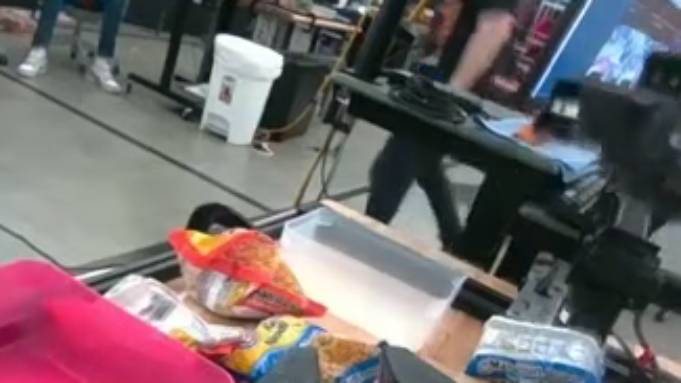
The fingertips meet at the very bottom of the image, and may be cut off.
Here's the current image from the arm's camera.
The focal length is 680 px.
jaw tips to the pink bin at 42,377 forward along the approach axis: 32 cm.
Vertical gripper aim correction toward the pink bin at 42,377 (wrist cam): Down.
TCP lateral offset to the pink bin at 42,377: Left by 18 cm.
